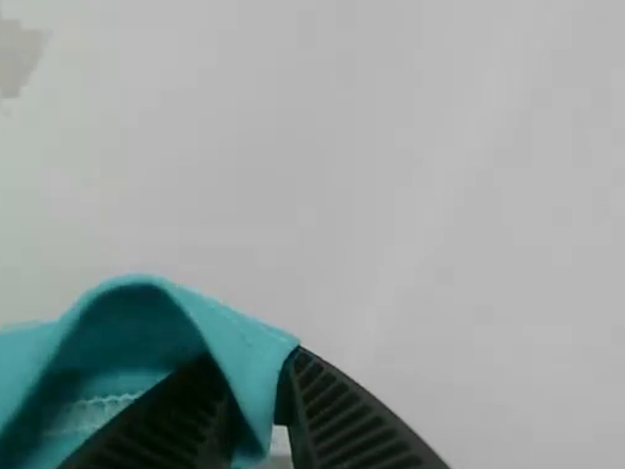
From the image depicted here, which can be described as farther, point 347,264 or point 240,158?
point 347,264

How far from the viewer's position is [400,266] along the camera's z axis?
721 millimetres

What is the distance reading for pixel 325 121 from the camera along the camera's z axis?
645 mm

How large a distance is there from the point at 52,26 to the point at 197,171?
188 mm

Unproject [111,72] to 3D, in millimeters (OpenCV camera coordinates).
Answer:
(-189, -153, 526)

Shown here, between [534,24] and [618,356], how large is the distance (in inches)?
14.18

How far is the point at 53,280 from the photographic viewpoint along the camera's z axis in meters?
0.57

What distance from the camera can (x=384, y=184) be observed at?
0.71 metres

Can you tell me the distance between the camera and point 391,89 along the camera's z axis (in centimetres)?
66.0

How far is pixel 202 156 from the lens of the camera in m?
0.59

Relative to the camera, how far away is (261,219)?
2.141ft

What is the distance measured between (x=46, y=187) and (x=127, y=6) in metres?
0.19

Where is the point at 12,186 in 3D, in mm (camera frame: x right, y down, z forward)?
(-280, -45, 519)

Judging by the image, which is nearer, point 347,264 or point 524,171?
point 524,171

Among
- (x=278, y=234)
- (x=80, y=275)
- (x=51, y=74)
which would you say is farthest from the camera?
(x=278, y=234)

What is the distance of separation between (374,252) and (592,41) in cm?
34.0

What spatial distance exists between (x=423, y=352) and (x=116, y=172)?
41.2 centimetres

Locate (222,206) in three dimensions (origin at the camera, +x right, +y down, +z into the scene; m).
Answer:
(-0.102, -0.032, 0.624)

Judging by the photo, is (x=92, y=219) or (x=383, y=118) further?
(x=383, y=118)

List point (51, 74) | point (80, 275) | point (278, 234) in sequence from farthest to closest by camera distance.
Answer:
point (278, 234)
point (80, 275)
point (51, 74)

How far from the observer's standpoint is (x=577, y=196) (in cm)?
58.5

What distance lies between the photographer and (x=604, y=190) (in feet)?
1.86

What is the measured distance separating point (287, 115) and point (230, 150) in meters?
0.08
